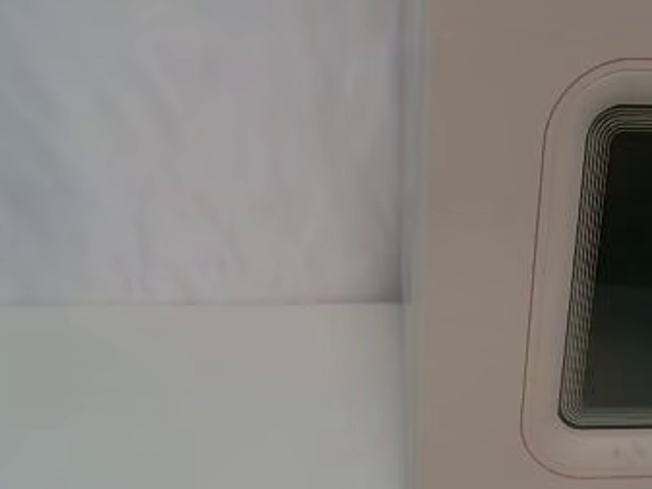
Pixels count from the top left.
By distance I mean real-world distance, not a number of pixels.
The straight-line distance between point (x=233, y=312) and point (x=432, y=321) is 12.4 in.
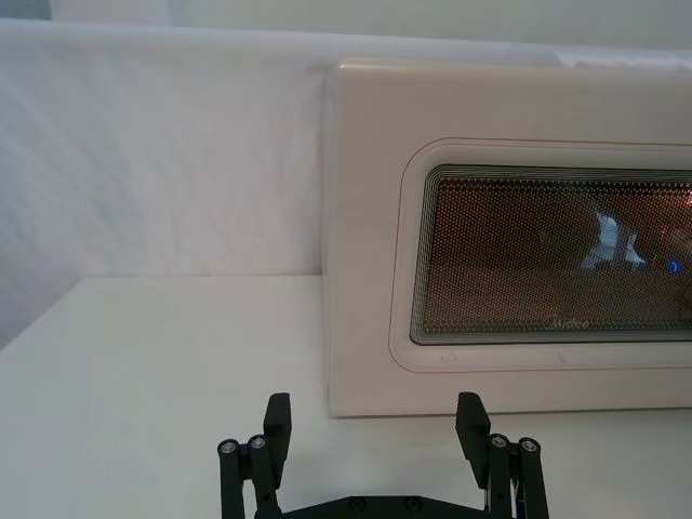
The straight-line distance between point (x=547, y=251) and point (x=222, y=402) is 10.8 in.
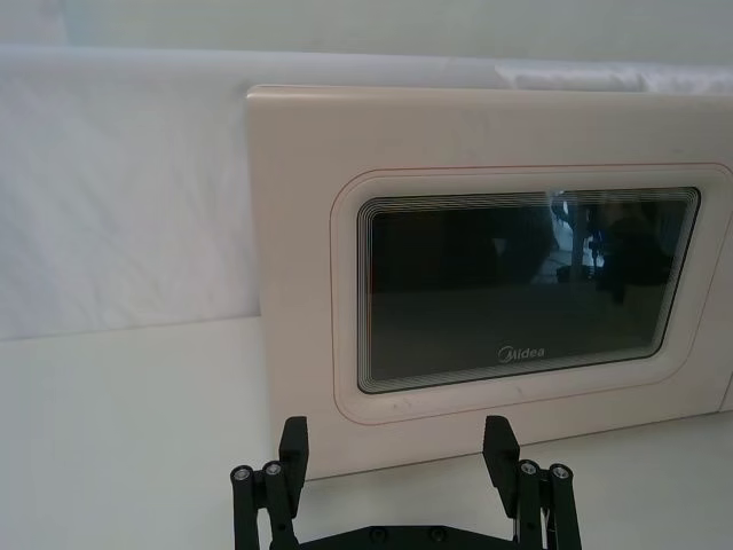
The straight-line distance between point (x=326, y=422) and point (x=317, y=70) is 14.2 in.
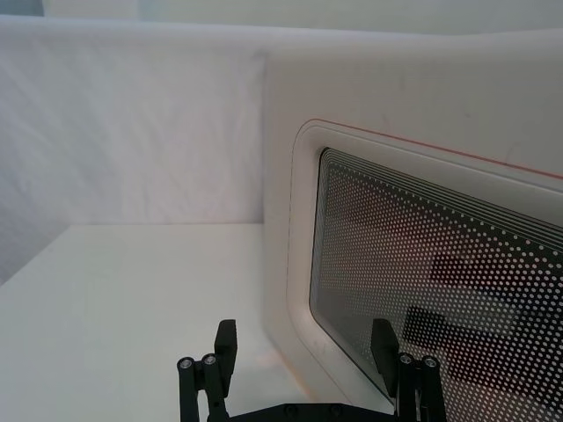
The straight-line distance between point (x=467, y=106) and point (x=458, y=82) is 0.4 in.
